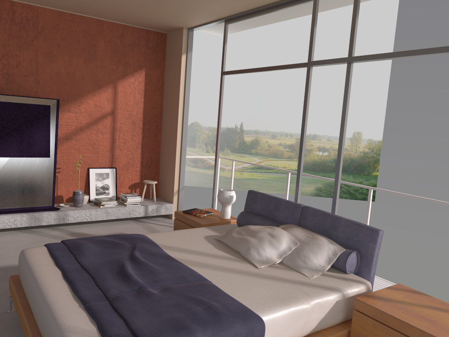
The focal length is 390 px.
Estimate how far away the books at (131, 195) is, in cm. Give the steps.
Endpoints: (119, 195), (140, 196)
True size ≈ 34.4 cm
Size in pixels = √((140 - 119)² + (196 - 195)²) = 21 px
Distance from the camera = focal length · true size / size in pixels = 390 · 34.4 / 21 = 638.9 cm
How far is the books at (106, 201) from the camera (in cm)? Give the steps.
Endpoints: (94, 201), (116, 201)
True size ≈ 35.9 cm
Size in pixels = 116 - 94 = 22 px
Distance from the camera = focal length · true size / size in pixels = 390 · 35.9 / 22 = 636.4 cm
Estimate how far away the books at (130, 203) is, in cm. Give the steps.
Endpoints: (120, 200), (140, 202)
True size ≈ 33.1 cm
Size in pixels = √((140 - 120)² + (202 - 200)²) = 20 px
Distance from the camera = focal length · true size / size in pixels = 390 · 33.1 / 20 = 645.5 cm
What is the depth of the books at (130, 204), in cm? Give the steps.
Endpoints: (119, 202), (140, 204)
True size ≈ 34.3 cm
Size in pixels = √((140 - 119)² + (204 - 202)²) = 21 px
Distance from the camera = focal length · true size / size in pixels = 390 · 34.3 / 21 = 637.0 cm
